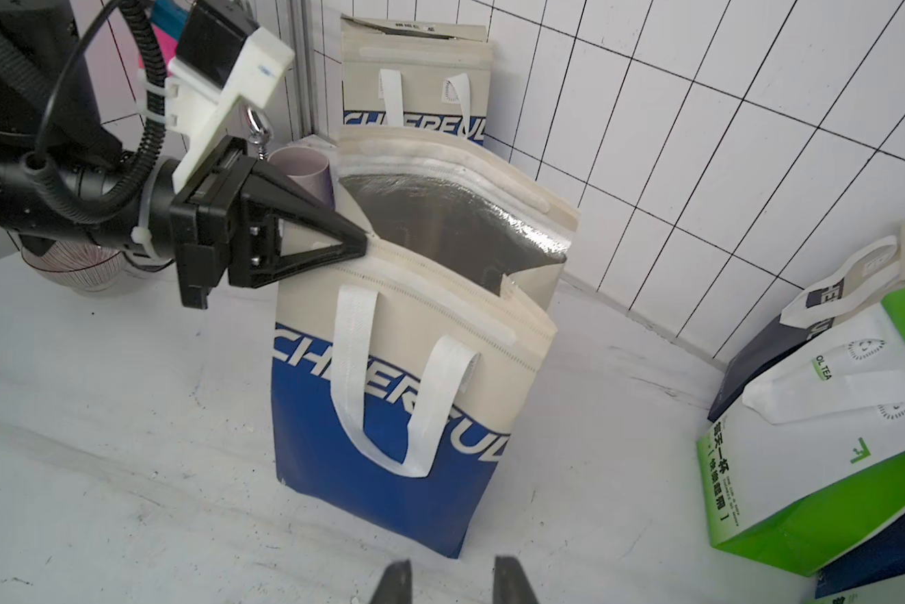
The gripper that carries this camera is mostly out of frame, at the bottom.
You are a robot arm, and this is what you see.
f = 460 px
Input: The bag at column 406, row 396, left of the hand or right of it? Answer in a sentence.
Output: To bring the tool in line with the bag at column 406, row 396, nudge it left.
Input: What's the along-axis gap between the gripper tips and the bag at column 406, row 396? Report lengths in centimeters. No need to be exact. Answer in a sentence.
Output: Depth-wise, along the approach, the bag at column 406, row 396 lies in front of the fingers by 21 centimeters.
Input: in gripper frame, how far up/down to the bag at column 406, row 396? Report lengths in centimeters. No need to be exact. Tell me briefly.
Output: It's 10 centimeters down in the gripper's frame.
